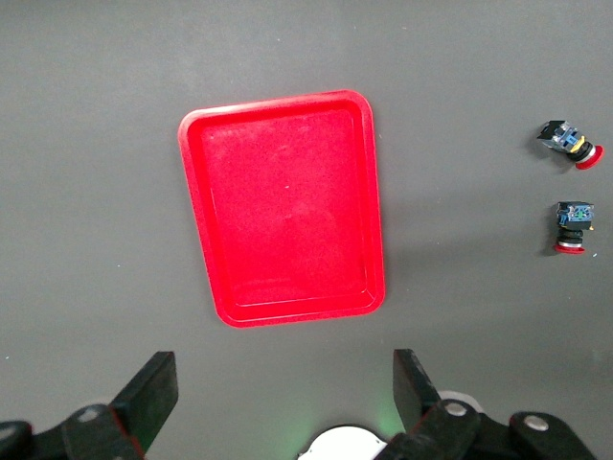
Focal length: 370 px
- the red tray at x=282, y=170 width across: 266 mm
